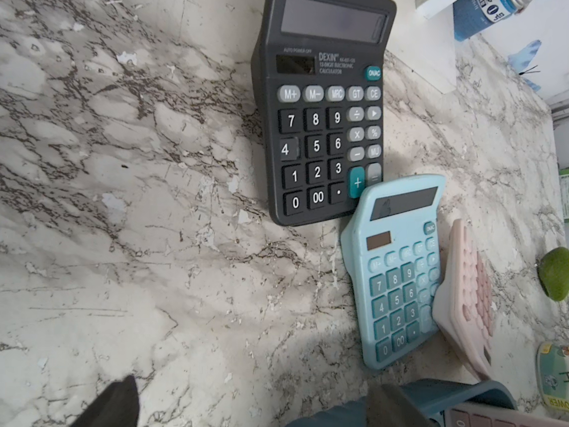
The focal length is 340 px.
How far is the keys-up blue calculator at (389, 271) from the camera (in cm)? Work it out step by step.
True size ≈ 14.5 cm
Edges: (385, 366), (394, 180)
Apparent size = √((394 − 385)² + (366 − 180)²) = 186 px
Distance = focal length × true size ÷ apparent size = 340 × 14.5 ÷ 186 = 26.5 cm
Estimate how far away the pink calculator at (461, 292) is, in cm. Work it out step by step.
True size ≈ 12.8 cm
Edges: (459, 219), (464, 361)
Apparent size = √((464 − 459)² + (361 − 219)²) = 142 px
Distance = focal length × true size ÷ apparent size = 340 × 12.8 ÷ 142 = 30.6 cm
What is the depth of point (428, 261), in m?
0.32
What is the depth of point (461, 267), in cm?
31.7
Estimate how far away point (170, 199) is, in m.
0.21
